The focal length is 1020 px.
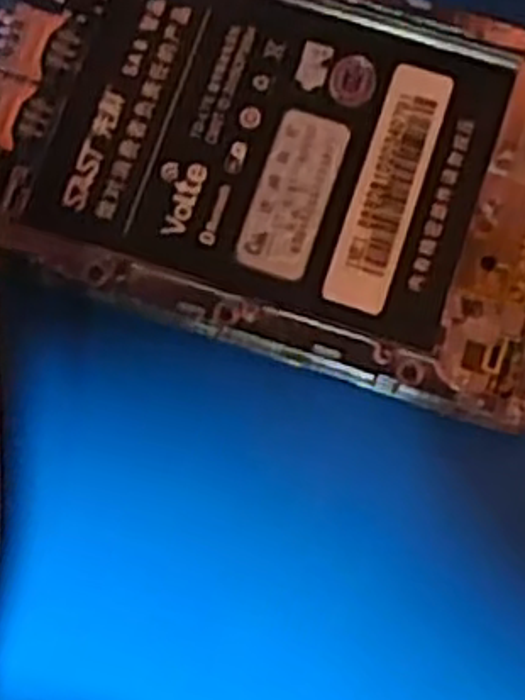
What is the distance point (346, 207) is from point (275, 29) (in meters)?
0.036

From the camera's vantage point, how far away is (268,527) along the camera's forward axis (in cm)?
17.1

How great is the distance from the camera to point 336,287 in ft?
0.572

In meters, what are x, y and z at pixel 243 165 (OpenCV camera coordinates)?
(-0.003, -0.032, 0.179)

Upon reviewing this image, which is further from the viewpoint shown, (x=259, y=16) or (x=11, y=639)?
(x=259, y=16)

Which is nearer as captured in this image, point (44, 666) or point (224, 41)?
point (44, 666)

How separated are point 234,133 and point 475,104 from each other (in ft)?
0.140

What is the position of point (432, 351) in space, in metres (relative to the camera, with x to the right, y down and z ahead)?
(0.028, 0.000, 0.171)

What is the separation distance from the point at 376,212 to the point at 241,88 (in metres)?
0.033

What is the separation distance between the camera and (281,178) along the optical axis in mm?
179

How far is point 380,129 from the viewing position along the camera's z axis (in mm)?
182

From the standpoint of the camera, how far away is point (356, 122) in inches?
7.16

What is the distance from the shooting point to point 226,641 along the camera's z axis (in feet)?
0.548

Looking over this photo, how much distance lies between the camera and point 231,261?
0.174 metres

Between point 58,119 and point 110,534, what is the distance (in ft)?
0.236

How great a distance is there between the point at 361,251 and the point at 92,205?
4.7 cm

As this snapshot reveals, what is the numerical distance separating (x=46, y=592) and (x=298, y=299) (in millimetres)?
64

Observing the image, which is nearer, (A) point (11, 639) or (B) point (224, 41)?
(A) point (11, 639)

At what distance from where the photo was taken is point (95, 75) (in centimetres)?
18.1

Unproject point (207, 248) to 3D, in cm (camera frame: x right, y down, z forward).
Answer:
(-0.9, -1.7, 17.5)

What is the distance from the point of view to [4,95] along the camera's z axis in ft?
0.579
